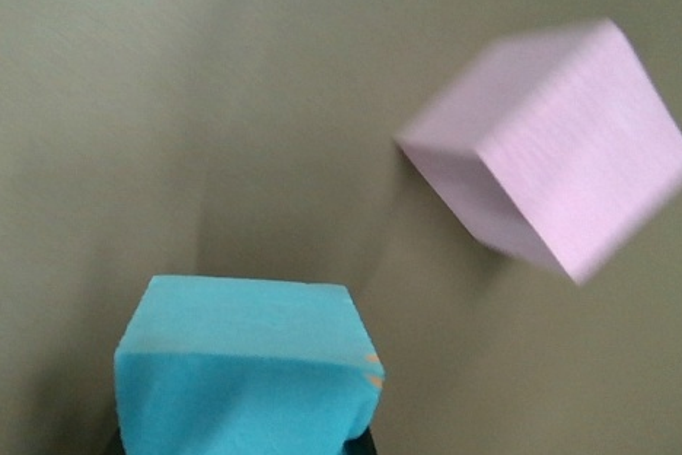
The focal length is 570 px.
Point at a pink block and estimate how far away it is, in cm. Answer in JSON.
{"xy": [553, 146], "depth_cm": 17.3}
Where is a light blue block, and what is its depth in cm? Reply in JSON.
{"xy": [244, 416], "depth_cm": 12.6}
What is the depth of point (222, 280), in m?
0.164
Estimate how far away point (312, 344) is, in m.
0.131
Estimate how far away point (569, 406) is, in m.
0.279
